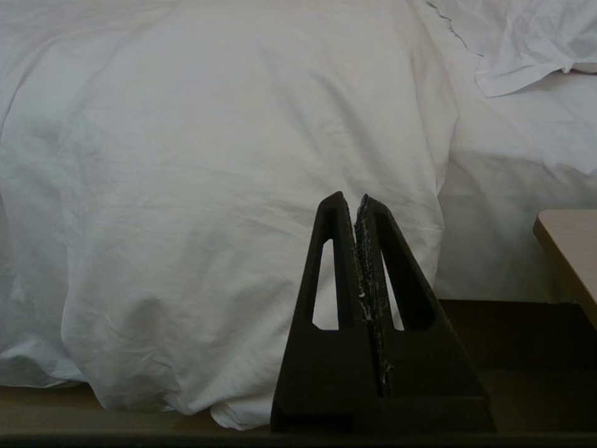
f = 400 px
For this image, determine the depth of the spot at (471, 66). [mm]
about 539 millimeters

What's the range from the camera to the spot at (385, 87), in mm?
about 393 millimeters

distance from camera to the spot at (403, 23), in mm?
about 464 millimeters

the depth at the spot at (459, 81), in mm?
about 496 millimeters

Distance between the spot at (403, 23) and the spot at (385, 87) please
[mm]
about 127 millimeters

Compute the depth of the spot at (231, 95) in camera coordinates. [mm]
about 408 millimeters

